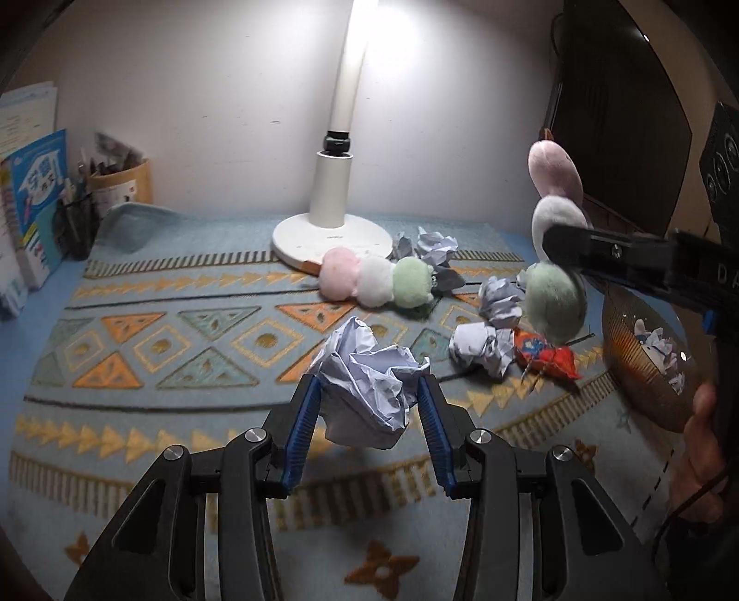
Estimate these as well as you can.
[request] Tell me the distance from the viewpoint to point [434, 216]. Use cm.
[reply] Approx. 48.5 centimeters.
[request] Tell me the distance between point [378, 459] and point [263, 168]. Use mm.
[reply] Approx. 387 millimeters.
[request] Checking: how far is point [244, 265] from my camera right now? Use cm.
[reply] Approx. 30.4 centimeters.
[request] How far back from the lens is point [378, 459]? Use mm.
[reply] Approx. 167 millimeters.
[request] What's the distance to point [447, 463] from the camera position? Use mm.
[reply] Approx. 69 millimeters.
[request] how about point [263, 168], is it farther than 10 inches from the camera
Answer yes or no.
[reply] Yes.
